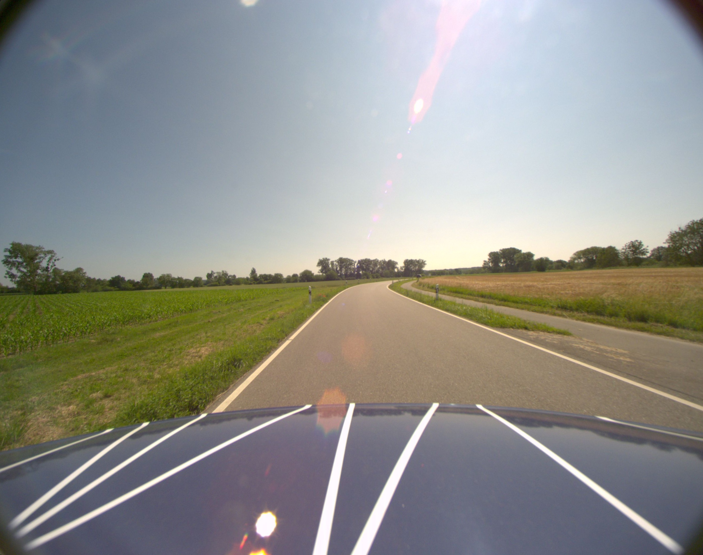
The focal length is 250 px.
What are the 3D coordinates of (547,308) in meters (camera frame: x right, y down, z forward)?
(8.96, 1.30, 11.34)

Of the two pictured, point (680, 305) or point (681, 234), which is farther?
point (681, 234)

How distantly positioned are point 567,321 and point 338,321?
27.9ft

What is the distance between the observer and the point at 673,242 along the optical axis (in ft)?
262

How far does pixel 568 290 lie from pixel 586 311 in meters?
8.23

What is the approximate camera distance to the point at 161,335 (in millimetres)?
11195

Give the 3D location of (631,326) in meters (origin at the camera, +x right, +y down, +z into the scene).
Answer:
(8.45, 1.42, 7.50)

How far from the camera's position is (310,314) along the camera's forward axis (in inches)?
425

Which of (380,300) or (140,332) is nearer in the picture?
(140,332)

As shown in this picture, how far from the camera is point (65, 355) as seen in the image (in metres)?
8.42

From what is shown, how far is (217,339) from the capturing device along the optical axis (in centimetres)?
999

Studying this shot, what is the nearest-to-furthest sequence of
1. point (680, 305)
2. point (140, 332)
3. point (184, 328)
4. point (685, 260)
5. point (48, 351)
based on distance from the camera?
point (680, 305) → point (48, 351) → point (140, 332) → point (184, 328) → point (685, 260)

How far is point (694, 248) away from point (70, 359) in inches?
4910

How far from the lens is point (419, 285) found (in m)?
39.4

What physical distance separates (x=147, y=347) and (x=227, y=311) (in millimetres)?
9504

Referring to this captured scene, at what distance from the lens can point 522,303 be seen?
511 inches

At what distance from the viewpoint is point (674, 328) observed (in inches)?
272

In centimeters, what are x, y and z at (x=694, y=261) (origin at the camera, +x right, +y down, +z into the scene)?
(9853, -530, 7115)

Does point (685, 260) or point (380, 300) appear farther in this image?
point (685, 260)

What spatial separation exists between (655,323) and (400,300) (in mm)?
11121

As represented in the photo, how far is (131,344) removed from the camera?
9.88 metres

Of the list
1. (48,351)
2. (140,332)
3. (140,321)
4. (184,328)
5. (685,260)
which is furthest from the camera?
(685,260)

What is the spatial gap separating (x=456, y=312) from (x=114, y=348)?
43.4 feet
